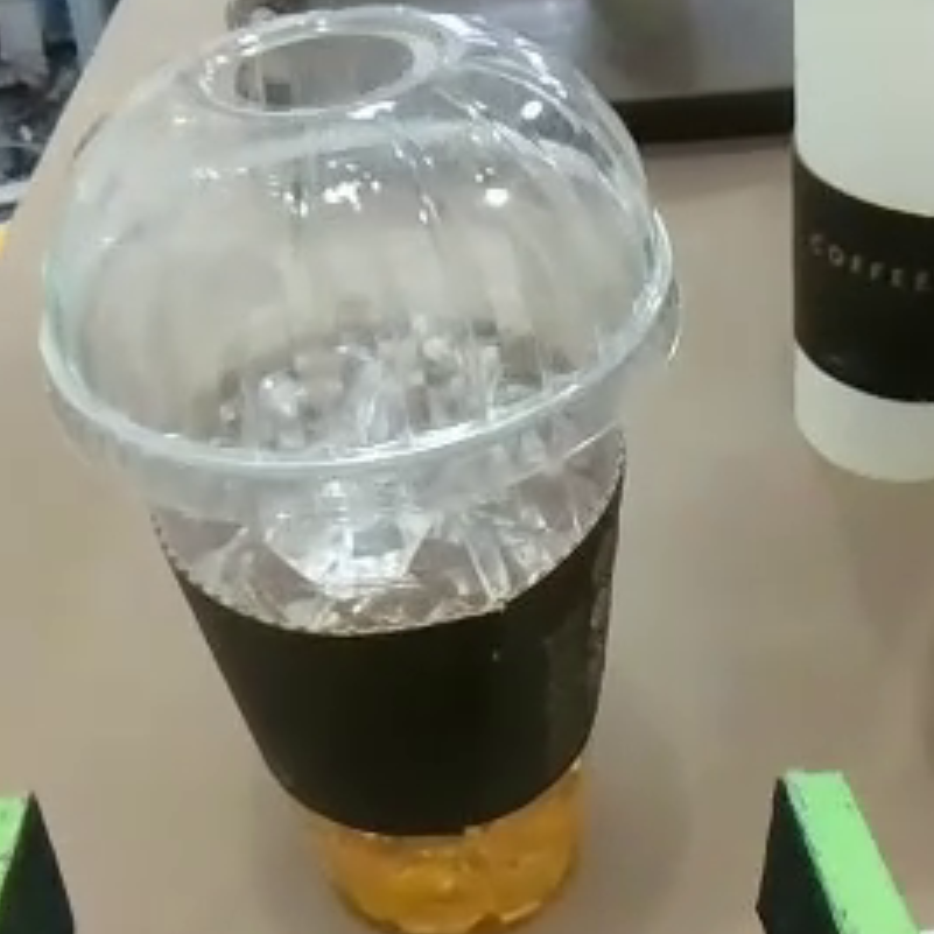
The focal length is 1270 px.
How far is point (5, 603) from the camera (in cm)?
33.2
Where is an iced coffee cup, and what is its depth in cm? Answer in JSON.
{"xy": [358, 278], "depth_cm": 14.9}
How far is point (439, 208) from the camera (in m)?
0.15
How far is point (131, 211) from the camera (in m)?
0.15
